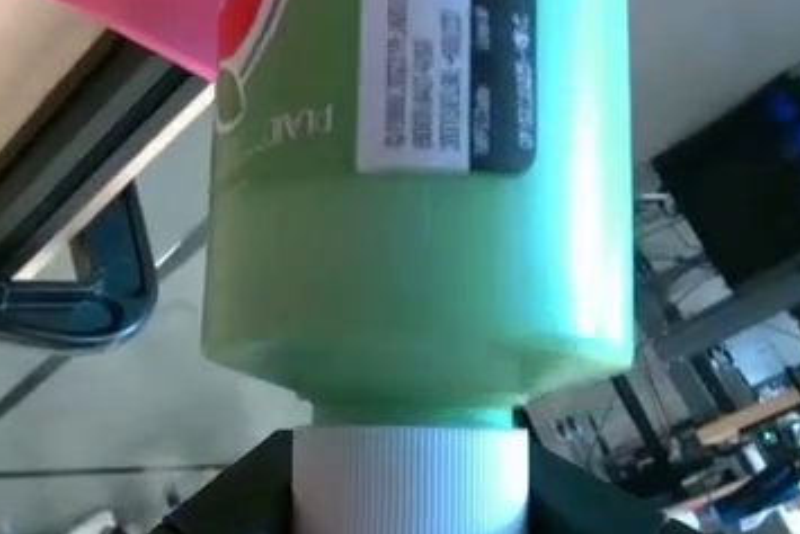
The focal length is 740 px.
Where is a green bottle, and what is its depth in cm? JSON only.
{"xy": [420, 255], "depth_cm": 7.6}
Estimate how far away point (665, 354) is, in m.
2.467
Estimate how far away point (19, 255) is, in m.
0.233
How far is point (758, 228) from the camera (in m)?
2.118
